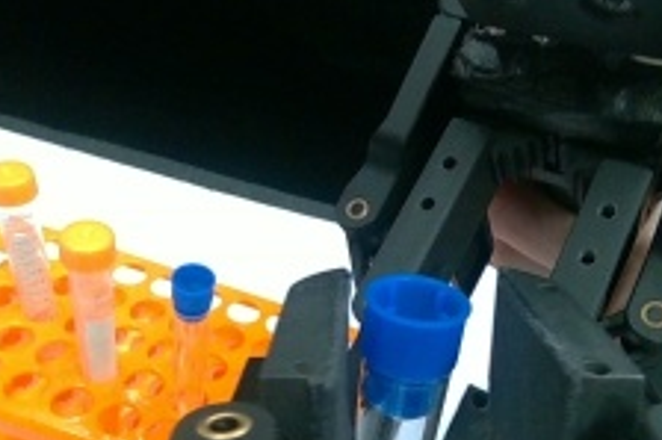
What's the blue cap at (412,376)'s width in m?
Probably around 0.017 m.
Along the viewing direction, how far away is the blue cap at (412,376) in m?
Its depth is about 0.115 m.
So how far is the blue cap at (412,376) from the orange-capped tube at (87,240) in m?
0.172 m
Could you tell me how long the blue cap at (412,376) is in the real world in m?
It measures roughly 0.027 m.
